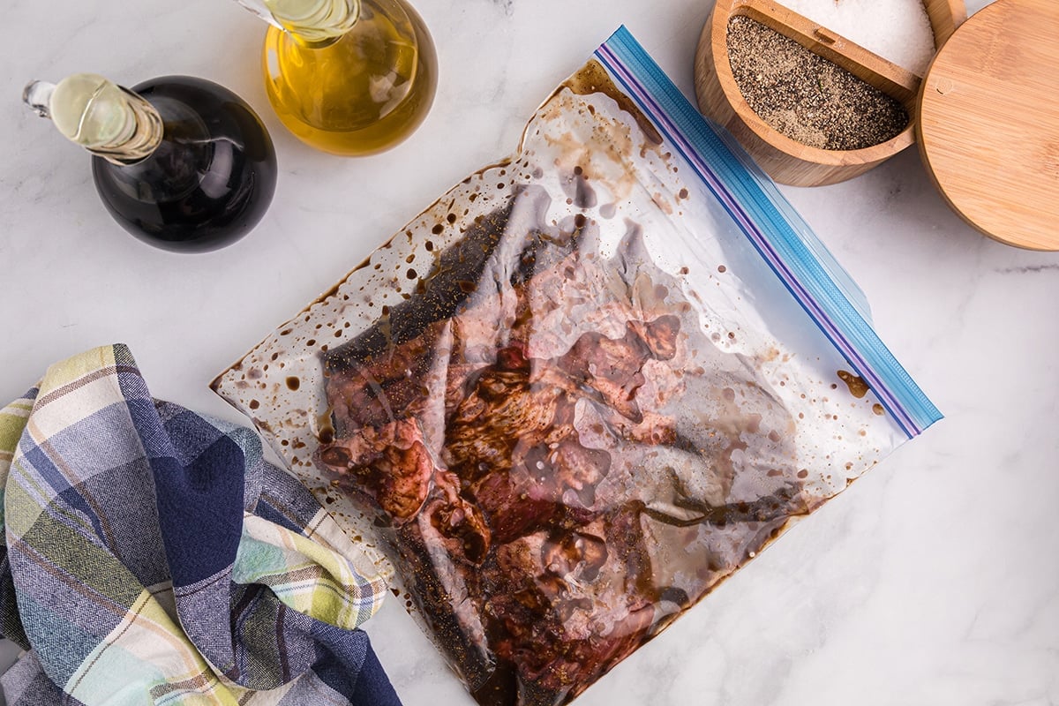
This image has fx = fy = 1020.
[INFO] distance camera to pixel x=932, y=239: 624 millimetres
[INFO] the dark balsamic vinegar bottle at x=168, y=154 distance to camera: 485 millimetres
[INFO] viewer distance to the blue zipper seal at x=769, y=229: 573 millimetres
